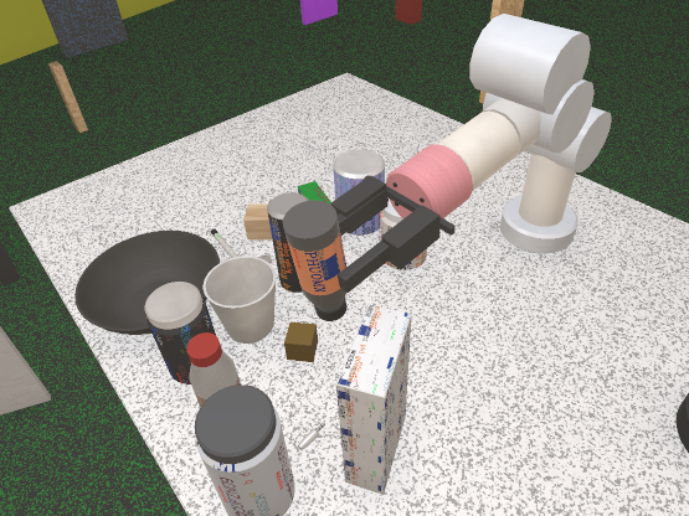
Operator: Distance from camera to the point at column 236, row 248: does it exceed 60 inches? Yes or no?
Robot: No.
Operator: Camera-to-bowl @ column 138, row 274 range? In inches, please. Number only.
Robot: 29.0
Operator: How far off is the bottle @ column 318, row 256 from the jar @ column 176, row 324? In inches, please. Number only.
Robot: 8.2
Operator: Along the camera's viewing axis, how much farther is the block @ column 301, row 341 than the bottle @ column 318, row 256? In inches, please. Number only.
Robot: 7.6
